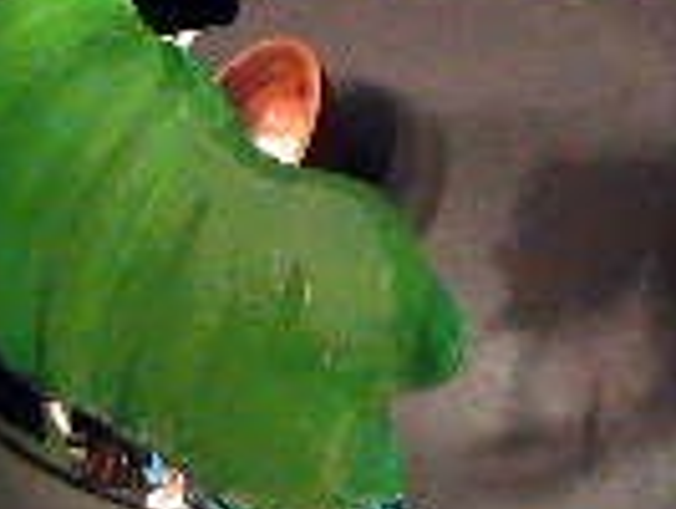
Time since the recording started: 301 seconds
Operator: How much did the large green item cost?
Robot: Can't tell its price from the photo.
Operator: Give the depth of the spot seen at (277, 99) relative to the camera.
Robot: 392 mm
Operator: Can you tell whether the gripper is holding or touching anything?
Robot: No, the photo is too blurry and close-up to tell whether the gripper is holding anything.
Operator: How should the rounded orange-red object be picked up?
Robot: Gently, with a light grip on its sides.
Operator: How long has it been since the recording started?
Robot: It has been 301 seconds since the recording started.
